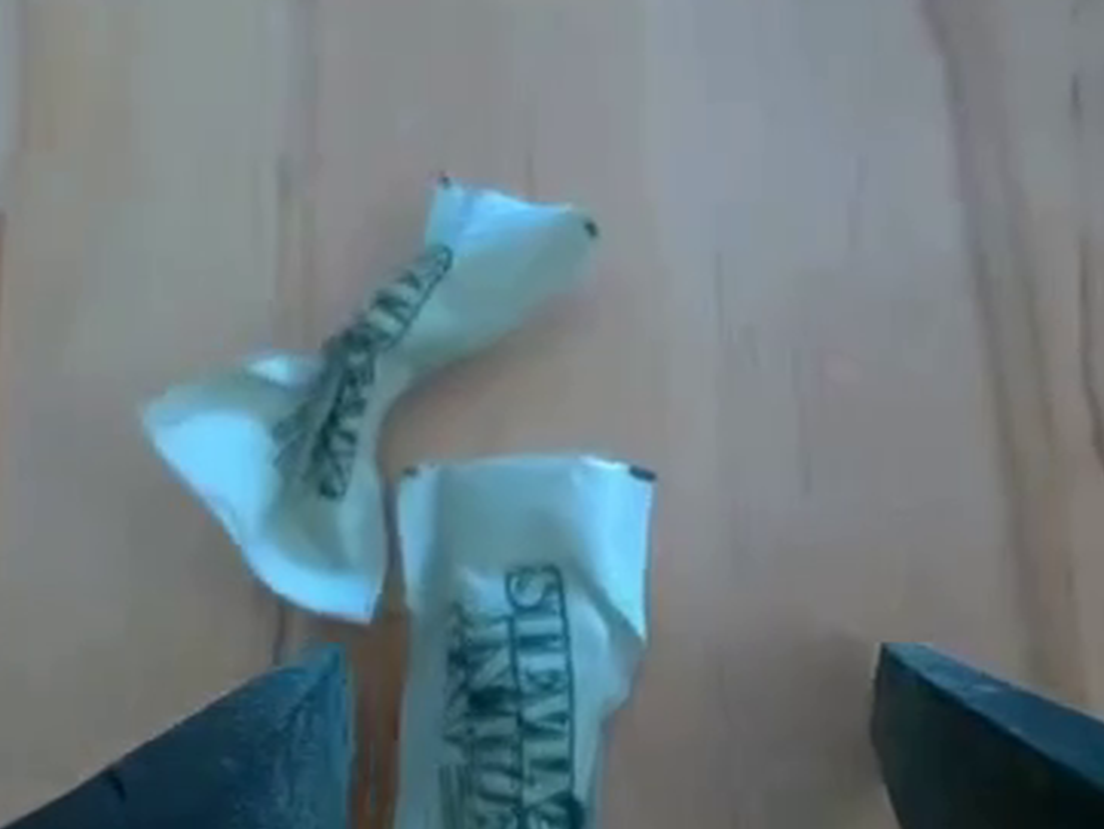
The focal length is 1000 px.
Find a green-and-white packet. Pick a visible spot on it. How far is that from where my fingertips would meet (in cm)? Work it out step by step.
Where the fingertips would meet: at (620, 680), depth ~ 10.9 cm
Green-and-white packet: at (267, 429), depth ~ 11.1 cm
Ahead = object depth - fingertip depth = 11.1 - 10.9 = 0.2 cm
Right of the fingertips ~ -3.9 cm
Down from the fingertips ~ -2.8 cm
Total distance = sqrt(ahead**2 + right**2 + down**2) = sqrt(0.2**2 + (-3.9)**2 + (-2.8)**2) = 4.8 cm
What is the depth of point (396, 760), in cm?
11.5
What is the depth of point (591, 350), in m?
0.120
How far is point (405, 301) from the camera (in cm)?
11.4
